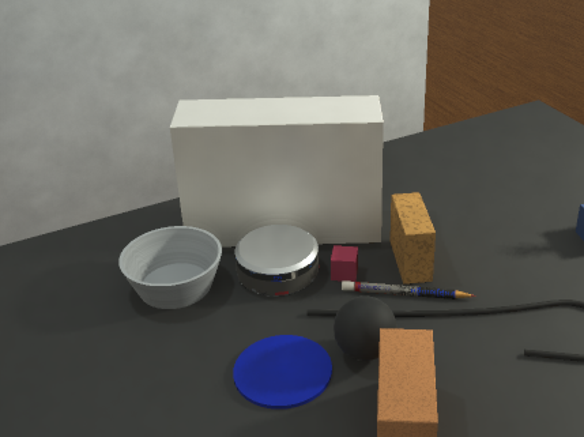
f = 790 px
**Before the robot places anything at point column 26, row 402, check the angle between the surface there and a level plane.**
0 degrees

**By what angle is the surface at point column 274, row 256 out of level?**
0 degrees

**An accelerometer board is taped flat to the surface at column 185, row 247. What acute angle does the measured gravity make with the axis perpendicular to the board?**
70 degrees

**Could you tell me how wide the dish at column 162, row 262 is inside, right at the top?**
9 centimeters

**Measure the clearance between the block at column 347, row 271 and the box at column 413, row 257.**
4 centimeters

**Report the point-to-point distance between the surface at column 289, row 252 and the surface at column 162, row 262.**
14 centimeters

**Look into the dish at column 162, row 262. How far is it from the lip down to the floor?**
4 centimeters

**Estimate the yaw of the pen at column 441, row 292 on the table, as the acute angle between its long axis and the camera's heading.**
77 degrees

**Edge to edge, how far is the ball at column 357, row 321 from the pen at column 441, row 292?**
6 centimeters

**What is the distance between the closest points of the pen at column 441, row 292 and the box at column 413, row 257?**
1 centimeter

